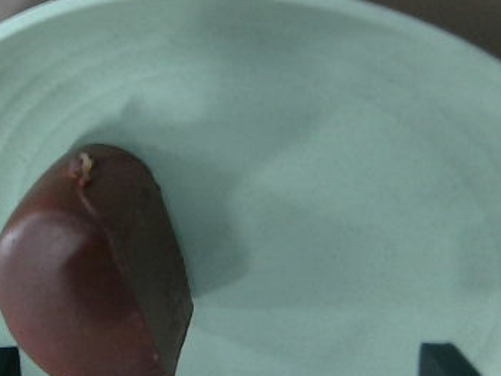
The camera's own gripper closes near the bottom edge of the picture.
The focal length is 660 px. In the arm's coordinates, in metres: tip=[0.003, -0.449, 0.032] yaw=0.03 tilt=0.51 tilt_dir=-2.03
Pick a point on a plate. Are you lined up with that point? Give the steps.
Plate: at (377, 192)
Going straight down, the gripper lands at: (237, 267)
Gap right in the picture ≈ 0.034 m
Gap up in the picture ≈ 0.033 m
Picture right, in the arm's axes = (cos(yaw), sin(yaw)) = (cos(0.03), sin(0.03)) = (1.000, 0.030)
Picture up, in the arm's axes = (-sin(yaw), cos(yaw)) = (-0.030, 1.000)
Move = gap right * picture right + gap up * picture up = 0.034 * (1.000, 0.030) + 0.033 * (-0.030, 1.000) = (0.033, 0.034) m
New position = tip + move = (0.003, -0.449) + (0.033, 0.034) = (0.036, -0.415) m
Distance to move = sqrt(0.033^2 + 0.034^2) = 0.047 m
Lined up (within 0.02 m)? 0.047 >= 0.02, so no
